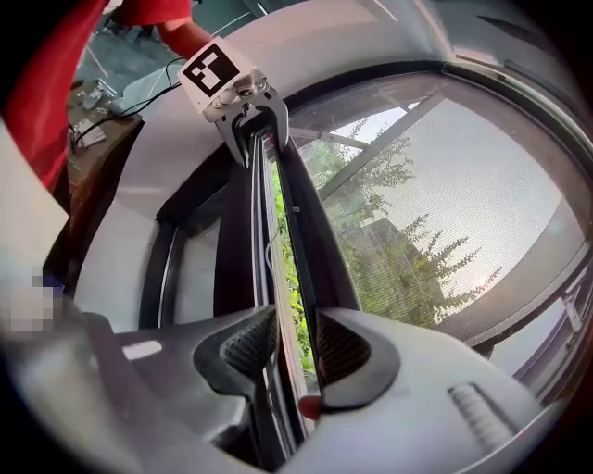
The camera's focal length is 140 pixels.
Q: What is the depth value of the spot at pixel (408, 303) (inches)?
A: About 11.8 in
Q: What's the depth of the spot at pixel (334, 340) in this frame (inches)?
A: About 2.8 in
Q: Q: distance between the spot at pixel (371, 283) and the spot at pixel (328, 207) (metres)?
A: About 0.345 m
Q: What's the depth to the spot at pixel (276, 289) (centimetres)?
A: About 14.9 cm
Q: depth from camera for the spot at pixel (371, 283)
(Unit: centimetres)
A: About 39.6 cm
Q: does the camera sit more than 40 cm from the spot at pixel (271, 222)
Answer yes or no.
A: No
